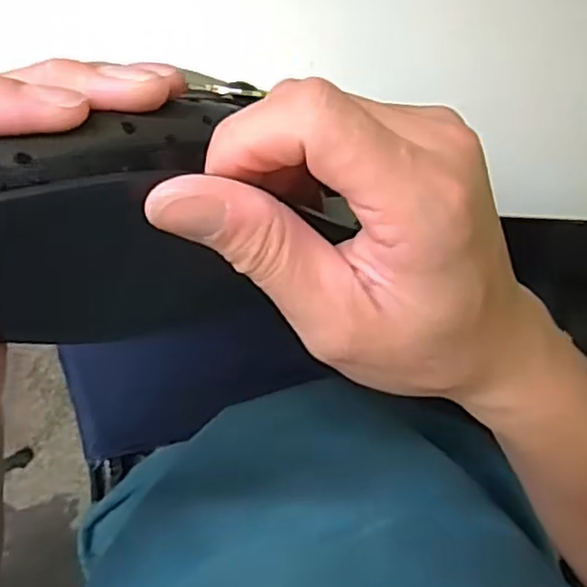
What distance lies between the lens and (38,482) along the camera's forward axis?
1175 millimetres

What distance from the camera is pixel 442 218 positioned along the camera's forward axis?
0.583 feet

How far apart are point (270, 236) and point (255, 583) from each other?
20.1 centimetres

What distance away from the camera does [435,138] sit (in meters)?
0.188

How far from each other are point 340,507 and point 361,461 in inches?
1.29

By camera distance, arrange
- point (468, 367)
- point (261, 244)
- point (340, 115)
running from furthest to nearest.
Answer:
point (468, 367) → point (261, 244) → point (340, 115)

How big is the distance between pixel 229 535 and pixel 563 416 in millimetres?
196

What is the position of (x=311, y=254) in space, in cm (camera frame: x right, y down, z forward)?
(0.6, -1.3, 19.6)

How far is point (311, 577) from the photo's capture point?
32.0 centimetres

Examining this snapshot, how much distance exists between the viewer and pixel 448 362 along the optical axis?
0.707ft

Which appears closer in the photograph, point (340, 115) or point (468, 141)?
point (340, 115)

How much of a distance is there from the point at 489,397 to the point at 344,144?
11.1 cm

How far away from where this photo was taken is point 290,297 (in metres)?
0.199

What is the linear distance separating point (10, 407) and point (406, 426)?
3.022 feet

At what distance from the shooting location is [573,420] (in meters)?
0.250

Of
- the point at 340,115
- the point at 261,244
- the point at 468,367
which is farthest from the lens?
the point at 468,367

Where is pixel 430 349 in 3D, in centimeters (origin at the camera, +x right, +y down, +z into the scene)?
(4.3, 1.6, 20.9)

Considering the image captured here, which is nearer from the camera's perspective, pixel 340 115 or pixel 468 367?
pixel 340 115

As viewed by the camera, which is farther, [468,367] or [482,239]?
[468,367]

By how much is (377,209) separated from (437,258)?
0.075ft

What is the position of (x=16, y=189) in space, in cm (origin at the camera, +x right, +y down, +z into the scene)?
(-6.7, -2.7, 16.7)

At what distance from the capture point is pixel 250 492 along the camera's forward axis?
39.5 cm

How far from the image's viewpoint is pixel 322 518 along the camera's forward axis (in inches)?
13.94
